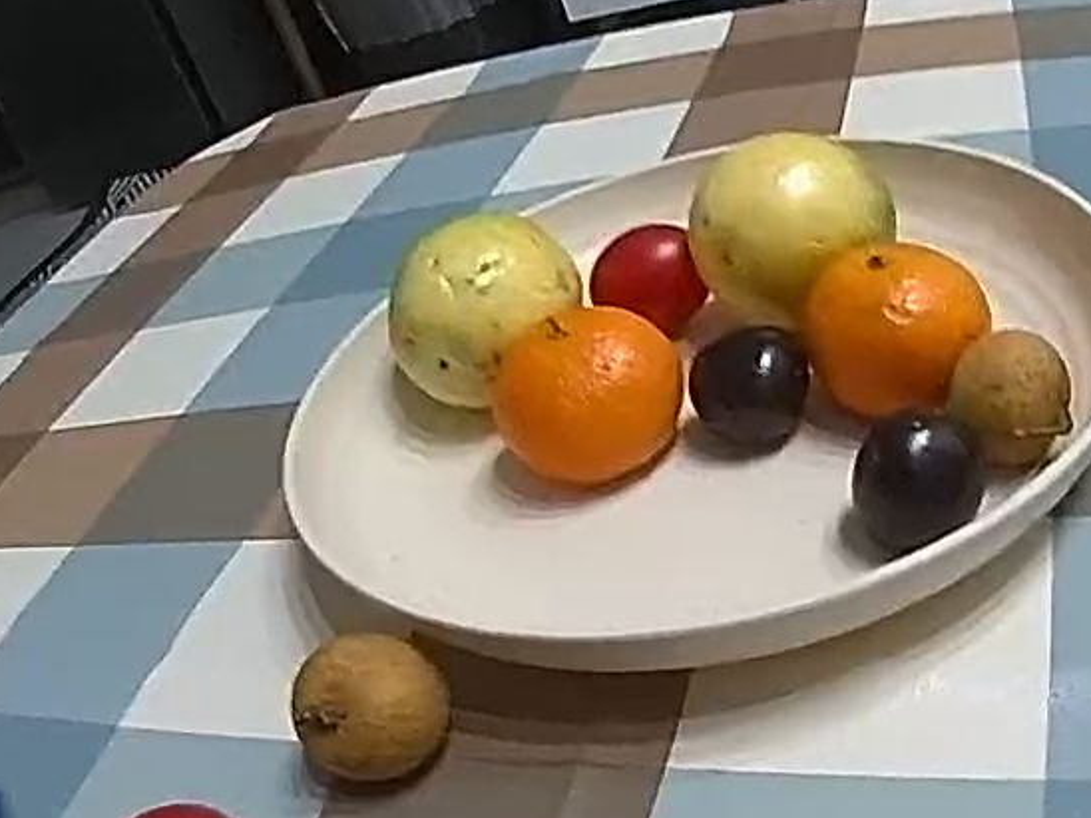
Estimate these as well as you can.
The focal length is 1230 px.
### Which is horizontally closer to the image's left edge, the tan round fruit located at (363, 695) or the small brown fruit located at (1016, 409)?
The tan round fruit.

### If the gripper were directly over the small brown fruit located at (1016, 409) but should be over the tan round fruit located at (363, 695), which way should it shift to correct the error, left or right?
Left.

